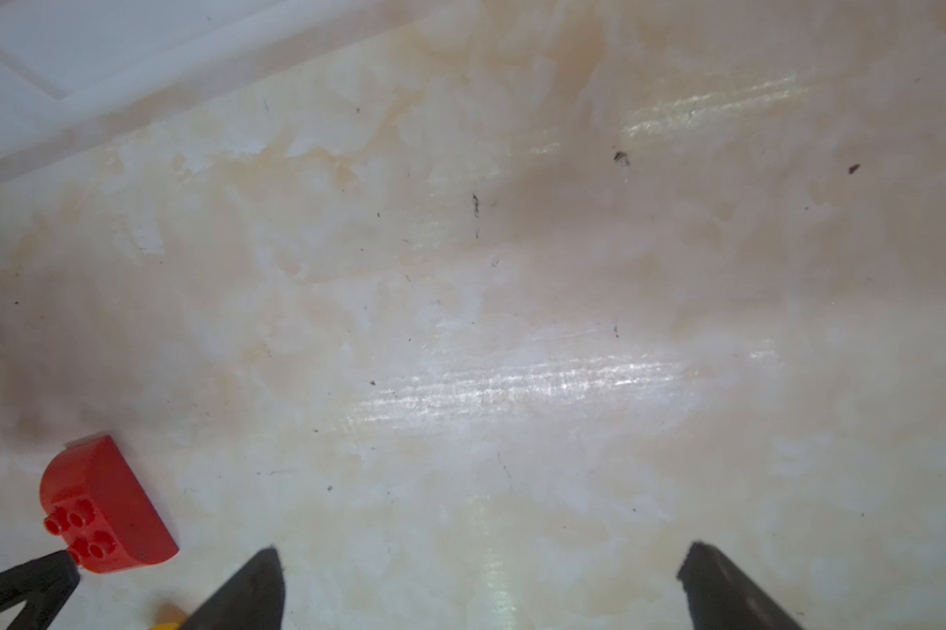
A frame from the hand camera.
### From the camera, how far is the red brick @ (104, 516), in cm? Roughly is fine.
21 centimeters

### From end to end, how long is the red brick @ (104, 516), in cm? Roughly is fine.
6 centimeters

